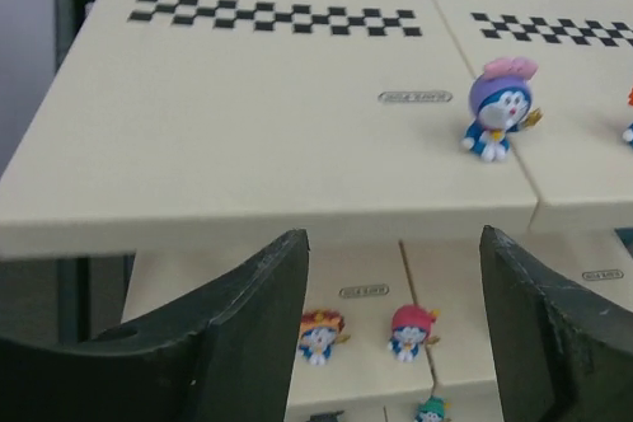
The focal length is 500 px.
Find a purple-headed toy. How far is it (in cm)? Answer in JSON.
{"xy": [500, 93], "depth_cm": 22.4}
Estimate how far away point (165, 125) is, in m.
0.24
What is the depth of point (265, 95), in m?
0.27
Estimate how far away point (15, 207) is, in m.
0.19
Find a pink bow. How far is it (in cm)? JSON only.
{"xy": [519, 68], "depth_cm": 22.3}
